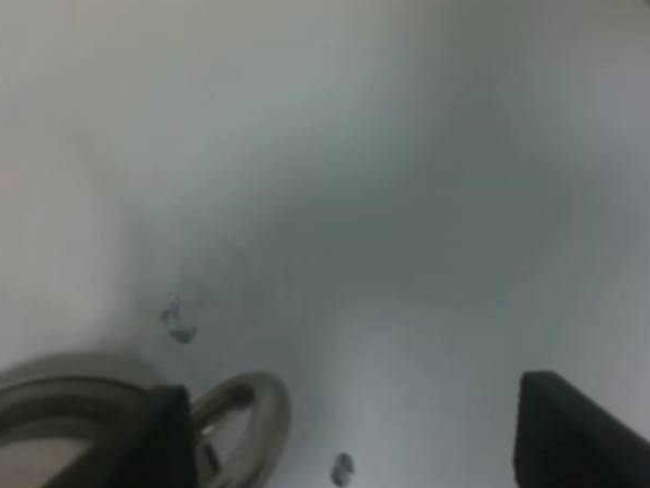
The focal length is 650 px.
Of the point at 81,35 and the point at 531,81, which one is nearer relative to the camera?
the point at 81,35

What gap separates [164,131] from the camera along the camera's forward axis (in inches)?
7.63

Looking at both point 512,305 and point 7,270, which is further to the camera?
point 512,305

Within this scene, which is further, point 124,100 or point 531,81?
point 531,81

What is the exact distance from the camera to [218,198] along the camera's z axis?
200 mm

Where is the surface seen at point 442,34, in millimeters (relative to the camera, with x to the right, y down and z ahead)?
(41, -72, 227)

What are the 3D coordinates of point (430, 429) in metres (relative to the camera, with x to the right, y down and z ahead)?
(0.037, 0.065, 0.230)

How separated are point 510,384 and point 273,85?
0.447 feet

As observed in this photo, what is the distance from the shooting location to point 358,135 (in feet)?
0.710

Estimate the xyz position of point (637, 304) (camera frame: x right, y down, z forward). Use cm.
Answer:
(12.3, 2.4, 26.1)

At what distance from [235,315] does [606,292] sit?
146mm

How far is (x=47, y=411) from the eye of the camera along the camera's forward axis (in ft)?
0.593

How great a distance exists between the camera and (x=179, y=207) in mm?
196

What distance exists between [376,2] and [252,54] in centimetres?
4.7

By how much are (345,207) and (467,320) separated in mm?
62

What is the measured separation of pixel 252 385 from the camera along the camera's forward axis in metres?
0.205

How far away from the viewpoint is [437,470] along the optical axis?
231mm

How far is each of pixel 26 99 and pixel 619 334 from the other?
0.737 feet

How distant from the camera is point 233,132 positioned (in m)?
0.201

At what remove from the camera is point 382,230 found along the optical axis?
22.1 centimetres

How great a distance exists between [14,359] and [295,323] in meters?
0.082
